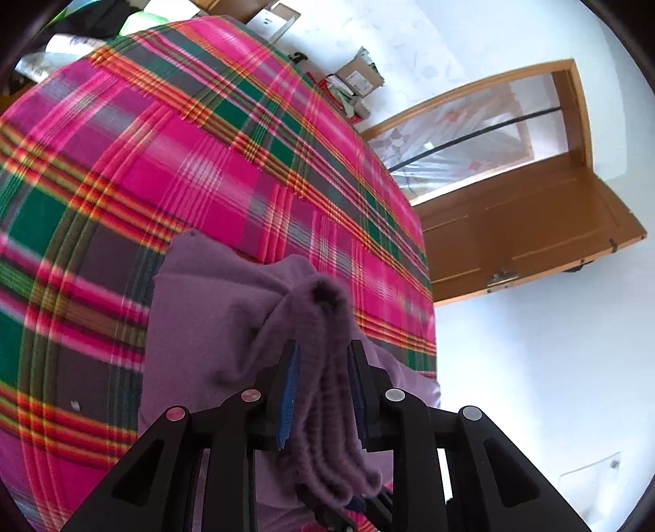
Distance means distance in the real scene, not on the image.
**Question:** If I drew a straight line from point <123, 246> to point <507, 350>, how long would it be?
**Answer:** About 156.6 cm.

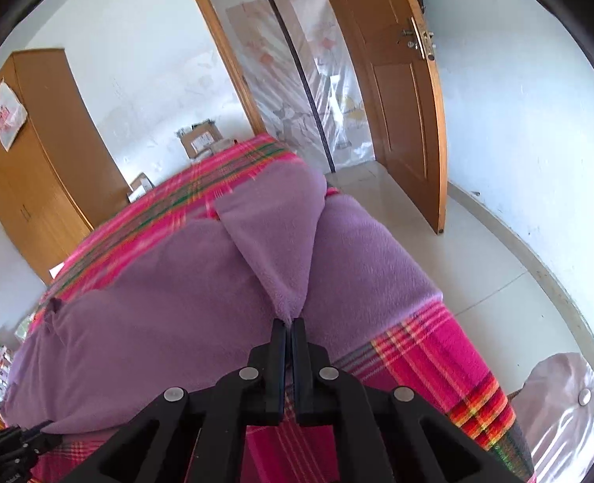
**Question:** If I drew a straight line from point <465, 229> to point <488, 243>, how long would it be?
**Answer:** About 15.5 cm.

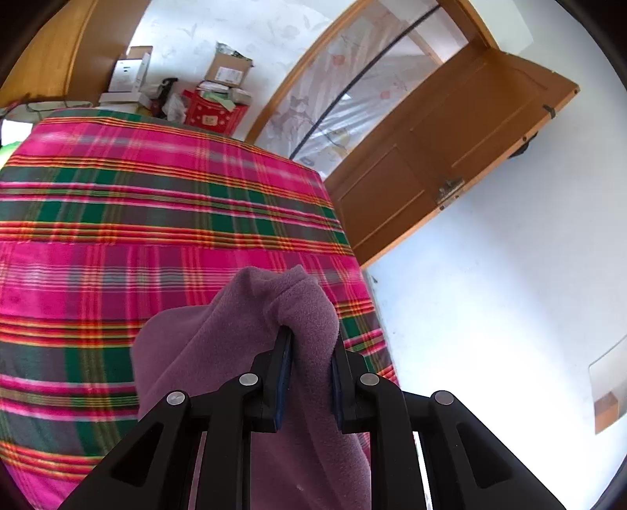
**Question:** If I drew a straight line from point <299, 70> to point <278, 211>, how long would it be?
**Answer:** About 110.5 cm.

